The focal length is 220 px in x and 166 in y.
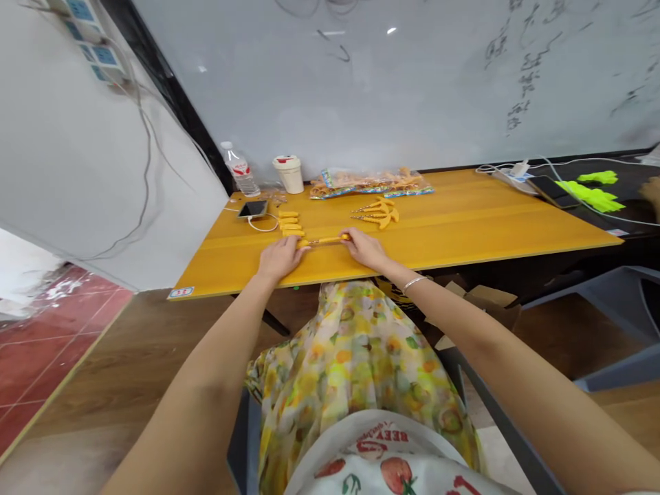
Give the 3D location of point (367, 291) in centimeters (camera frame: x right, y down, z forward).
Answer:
(9.6, 14.7, 54.1)

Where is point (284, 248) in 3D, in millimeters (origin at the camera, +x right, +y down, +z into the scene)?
(-93, 3, 456)

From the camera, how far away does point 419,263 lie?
1.629 feet

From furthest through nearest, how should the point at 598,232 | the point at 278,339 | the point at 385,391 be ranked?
the point at 278,339
the point at 598,232
the point at 385,391

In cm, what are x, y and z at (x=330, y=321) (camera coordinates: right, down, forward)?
(0.2, 22.2, 49.4)

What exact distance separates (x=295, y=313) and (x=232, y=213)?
0.806 m

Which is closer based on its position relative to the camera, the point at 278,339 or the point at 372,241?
the point at 372,241

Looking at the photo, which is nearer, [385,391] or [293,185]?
[385,391]

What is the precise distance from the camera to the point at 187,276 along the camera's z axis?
20.63 inches

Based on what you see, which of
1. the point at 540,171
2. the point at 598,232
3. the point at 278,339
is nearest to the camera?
the point at 598,232

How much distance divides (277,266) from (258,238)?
0.233 m

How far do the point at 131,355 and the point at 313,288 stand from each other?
930mm

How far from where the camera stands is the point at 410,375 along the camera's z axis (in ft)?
1.332

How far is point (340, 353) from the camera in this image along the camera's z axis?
410mm

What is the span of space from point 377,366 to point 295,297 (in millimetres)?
910

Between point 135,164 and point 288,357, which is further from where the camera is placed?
point 135,164

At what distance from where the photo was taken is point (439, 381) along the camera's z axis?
1.307 feet

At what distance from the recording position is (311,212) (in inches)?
26.40

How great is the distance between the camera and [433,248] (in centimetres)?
51.2

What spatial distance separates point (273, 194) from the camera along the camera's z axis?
2.553 ft

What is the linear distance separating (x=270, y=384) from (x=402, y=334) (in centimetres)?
34.5

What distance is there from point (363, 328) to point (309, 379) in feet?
0.503

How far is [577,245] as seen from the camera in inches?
18.39
